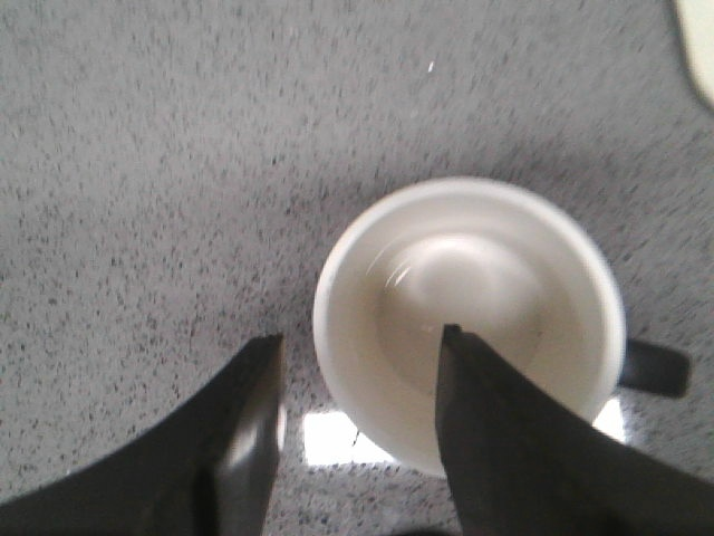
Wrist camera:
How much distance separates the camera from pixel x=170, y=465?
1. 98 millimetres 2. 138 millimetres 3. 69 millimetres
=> 3.
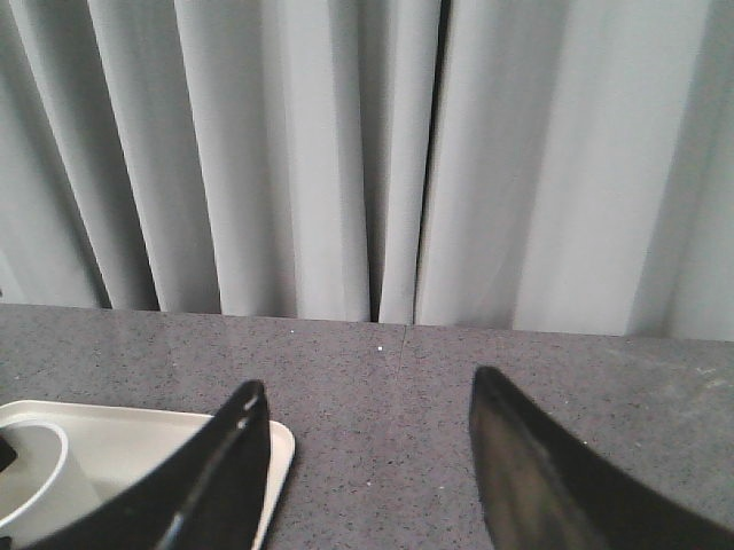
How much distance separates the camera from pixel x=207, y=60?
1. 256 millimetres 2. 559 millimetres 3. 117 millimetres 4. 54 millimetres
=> 2.
